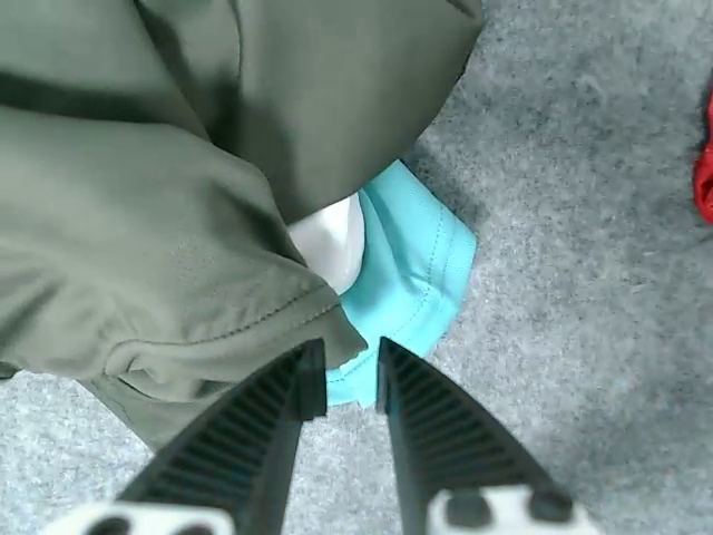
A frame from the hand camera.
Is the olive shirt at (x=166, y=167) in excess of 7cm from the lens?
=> Yes
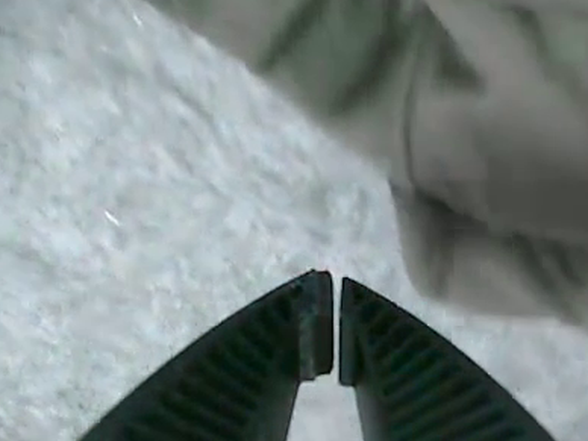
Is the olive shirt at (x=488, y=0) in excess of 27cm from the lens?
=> No
